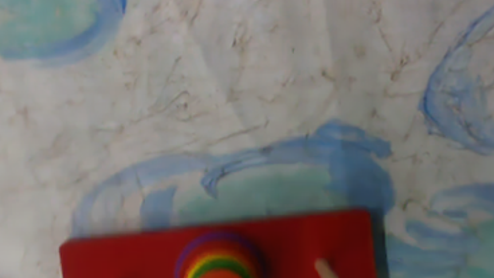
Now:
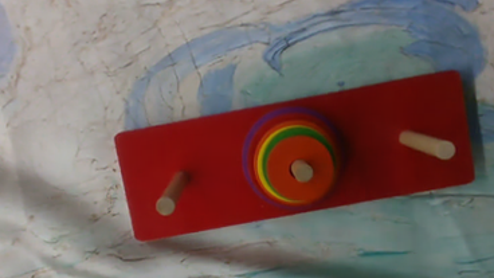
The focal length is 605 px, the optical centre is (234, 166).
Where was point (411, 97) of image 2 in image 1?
[327, 230]
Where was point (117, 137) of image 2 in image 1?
[62, 247]
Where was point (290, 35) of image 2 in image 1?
[226, 166]
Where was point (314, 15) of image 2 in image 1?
[248, 150]
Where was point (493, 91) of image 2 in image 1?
[400, 228]
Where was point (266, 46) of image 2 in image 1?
[204, 173]
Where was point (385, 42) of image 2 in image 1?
[309, 178]
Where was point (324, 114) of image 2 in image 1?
[249, 240]
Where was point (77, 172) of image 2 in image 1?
[23, 274]
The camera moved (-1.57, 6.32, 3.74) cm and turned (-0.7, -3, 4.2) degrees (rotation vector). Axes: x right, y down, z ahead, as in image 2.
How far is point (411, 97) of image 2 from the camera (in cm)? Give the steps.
In image 1: (327, 230)
Lens distortion: small
Without the rotation = (327, 230) rotated by (0.7, 3, -4.2) degrees = (364, 215)
Disparity in y = 215 − 97 = 118 px
Pixels from centre = 215 − 166 = 49 px
Depth = (focal length × move down − pixels from centre × move ahead) / disparity = (605 × 6.32 − 49 × 3.74) / 118 = (3823.6 − 183.26) / 118 = 3640.34 / 118 = 30.9 cm
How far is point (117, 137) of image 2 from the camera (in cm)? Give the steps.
In image 1: (62, 247)
Lens distortion: small
Without the rotation = (62, 247) rotated by (0.7, 3, -4.2) degrees = (102, 250)
Disparity in y = 250 − 137 = 113 px
Pixels from centre = 250 − 166 = 84 px
Depth = (focal length × move down − pixels from centre × move ahead) / disparity = (605 × 6.32 − 84 × 3.74) / 113 = (3823.6 − 314.16) / 113 = 3509.44 / 113 = 31.1 cm
